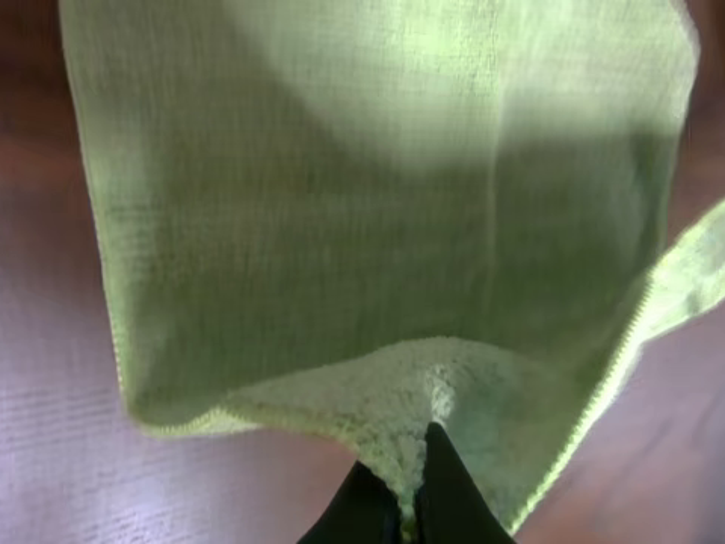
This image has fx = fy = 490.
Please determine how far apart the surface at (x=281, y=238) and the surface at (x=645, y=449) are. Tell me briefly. The distance is about 32.9 cm.
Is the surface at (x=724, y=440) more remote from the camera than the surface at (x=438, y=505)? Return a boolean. True
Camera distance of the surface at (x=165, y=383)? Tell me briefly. 16.8 cm or so.
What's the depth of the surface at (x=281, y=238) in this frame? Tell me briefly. 17.7 cm from the camera.
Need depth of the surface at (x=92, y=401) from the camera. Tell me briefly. Roughly 16.1 cm.
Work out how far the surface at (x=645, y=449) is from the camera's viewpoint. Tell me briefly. Maybe 34.8 cm.
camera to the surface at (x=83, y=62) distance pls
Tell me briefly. I'd estimate 14.3 cm.
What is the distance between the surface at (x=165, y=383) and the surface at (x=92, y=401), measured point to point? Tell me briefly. ~2.1 cm
